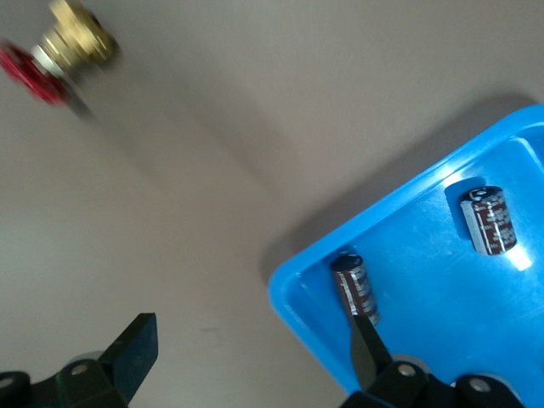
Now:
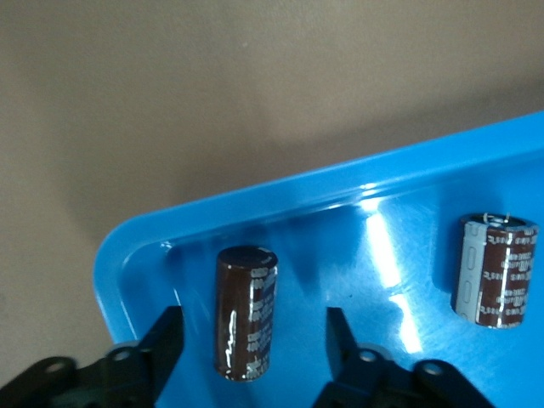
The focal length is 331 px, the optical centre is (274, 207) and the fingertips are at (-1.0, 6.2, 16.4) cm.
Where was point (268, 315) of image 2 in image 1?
[369, 290]
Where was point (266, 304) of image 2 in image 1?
[366, 284]
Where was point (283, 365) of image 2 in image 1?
[388, 314]
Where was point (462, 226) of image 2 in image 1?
[459, 205]
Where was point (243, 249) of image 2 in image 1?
[341, 258]
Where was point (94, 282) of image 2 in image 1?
[271, 304]
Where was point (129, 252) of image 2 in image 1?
[282, 284]
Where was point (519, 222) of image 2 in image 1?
[491, 191]
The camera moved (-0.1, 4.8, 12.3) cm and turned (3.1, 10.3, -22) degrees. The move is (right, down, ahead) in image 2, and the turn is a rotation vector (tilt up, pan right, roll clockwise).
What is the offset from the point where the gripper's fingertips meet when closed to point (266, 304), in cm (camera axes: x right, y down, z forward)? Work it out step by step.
Same point in image 1: (366, 284)
Lens distortion: small
Corrected for the turn = (366, 284) rotated by (-3.1, -10.3, 22) degrees = (269, 318)
Parallax in y = 318 - 304 = 14 px
Pixels from centre = 318 - 207 = 111 px
Depth = (focal length * move down - pixels from centre * move ahead) / parallax = (331 * 4.8 - 111 * 12.3) / 14 = (1588.8 - 1365.3) / 14 = 223.5 / 14 = 16.0 cm
Right of the camera = (x - centre x) * depth / focal length = (266 - 274) * 16.0 / 331 = -0.4 cm
Down from the camera = (y - centre y) * depth / focal length = (304 - 207) * 16.0 / 331 = 4.7 cm
Offset = (right, down, depth) - fingertips = (-0.4, 4.7, 16.0) - (-1.0, 6.2, 16.4) = (0.6, -1.5, -0.4) cm
Is that point where the fingertips would close? maybe
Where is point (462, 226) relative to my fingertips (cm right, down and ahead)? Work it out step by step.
Same point in image 1: (459, 205)
Lens distortion: small
Corrected for the turn = (459, 205) rotated by (-3.1, -10.3, 22) degrees = (375, 276)
Parallax in x = 375 - 462 = -87 px
Pixels from centre = 375 - 274 = 101 px
Depth = (focal length * move right - pixels from centre * move ahead) / parallax = (331 * (-0.1) - 101 * 12.3) / (-87) = (-33.1 - 1242.3) / (-87) = -1275.4 / (-87) = 14.7 cm
Right of the camera = (x - centre x) * depth / focal length = (462 - 274) * 14.7 / 331 = 8.3 cm
Down from the camera = (y - centre y) * depth / focal length = (226 - 207) * 14.7 / 331 = 0.8 cm
Offset = (right, down, depth) - fingertips = (8.3, 0.8, 14.7) - (-1.0, 6.2, 16.4) = (9.3, -5.4, -1.7) cm
Is that point where the fingertips would close? no
